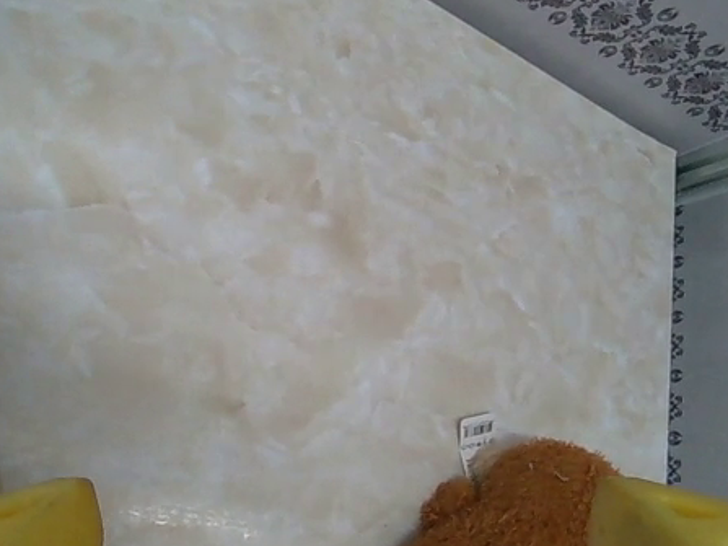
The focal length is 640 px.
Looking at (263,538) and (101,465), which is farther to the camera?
(263,538)

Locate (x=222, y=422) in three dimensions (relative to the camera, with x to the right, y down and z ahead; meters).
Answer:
(-0.080, 0.084, 0.358)

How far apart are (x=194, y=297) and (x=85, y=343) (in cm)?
6.4

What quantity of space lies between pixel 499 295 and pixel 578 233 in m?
0.112

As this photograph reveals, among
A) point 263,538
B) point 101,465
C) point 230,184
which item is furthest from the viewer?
point 230,184

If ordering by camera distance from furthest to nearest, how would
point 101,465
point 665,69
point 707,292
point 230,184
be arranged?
point 707,292, point 665,69, point 230,184, point 101,465

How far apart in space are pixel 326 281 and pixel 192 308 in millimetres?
89

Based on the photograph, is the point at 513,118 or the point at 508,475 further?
the point at 513,118

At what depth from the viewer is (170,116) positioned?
37.7cm

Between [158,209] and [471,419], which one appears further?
[471,419]

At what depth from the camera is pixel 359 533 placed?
388mm

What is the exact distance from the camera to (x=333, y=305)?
16.13 inches

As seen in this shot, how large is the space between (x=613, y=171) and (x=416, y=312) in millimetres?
267

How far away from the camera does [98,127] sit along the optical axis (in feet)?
1.160

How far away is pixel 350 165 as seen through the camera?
438mm

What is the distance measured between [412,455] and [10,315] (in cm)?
25.3

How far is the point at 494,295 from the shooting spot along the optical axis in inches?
19.00

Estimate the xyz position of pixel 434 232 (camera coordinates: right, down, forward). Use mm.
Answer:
(50, -29, 464)

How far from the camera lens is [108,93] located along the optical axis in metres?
0.361

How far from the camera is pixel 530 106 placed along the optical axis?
1.793 feet

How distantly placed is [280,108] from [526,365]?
0.851 ft

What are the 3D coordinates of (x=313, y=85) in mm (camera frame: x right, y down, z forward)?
(-34, -128, 435)

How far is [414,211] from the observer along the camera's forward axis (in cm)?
45.9
